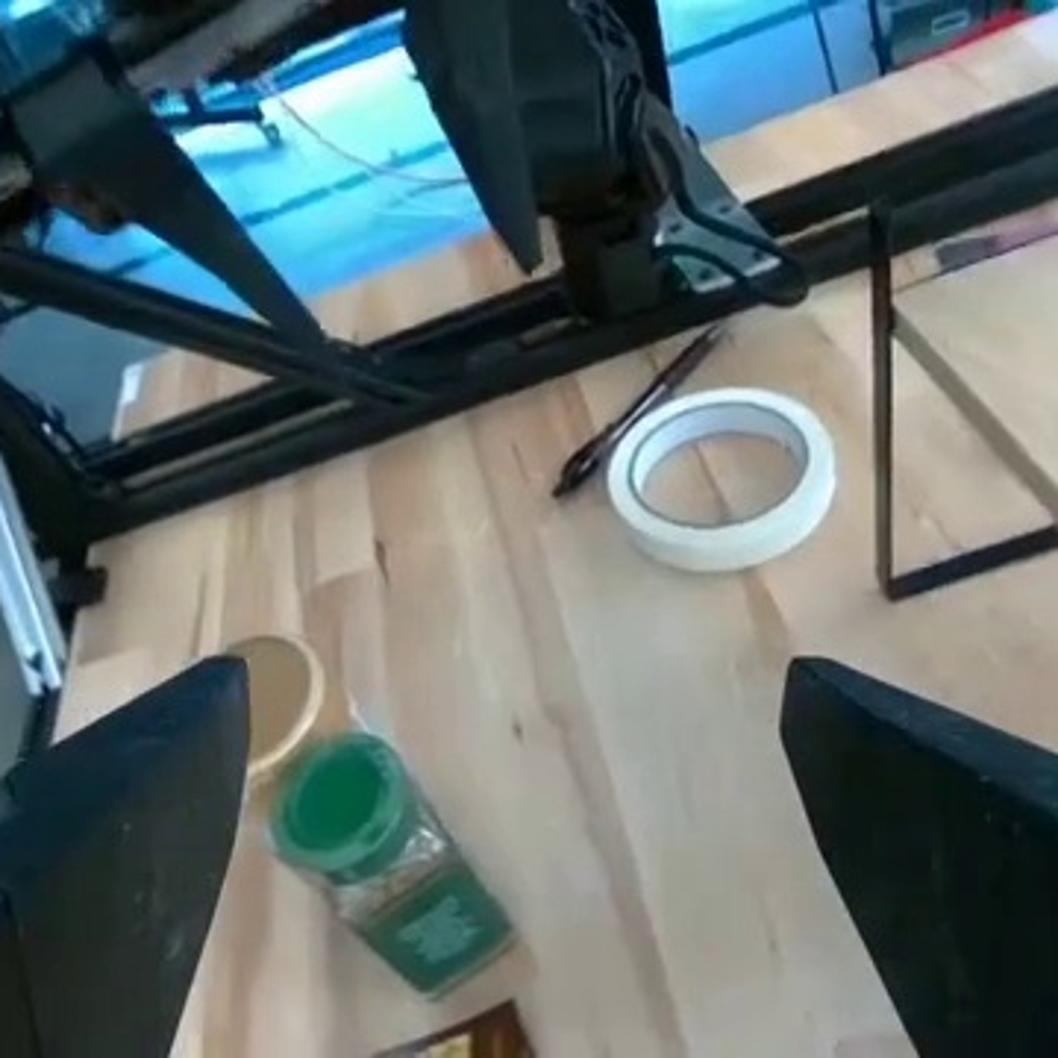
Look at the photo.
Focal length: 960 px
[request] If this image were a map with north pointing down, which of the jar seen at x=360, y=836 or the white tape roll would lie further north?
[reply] the jar
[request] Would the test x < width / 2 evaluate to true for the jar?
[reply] yes
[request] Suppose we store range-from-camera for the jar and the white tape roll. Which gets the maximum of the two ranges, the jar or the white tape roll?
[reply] the white tape roll
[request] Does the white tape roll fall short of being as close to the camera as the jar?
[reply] yes
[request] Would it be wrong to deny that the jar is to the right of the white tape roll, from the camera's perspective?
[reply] no
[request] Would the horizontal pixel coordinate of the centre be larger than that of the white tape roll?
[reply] no
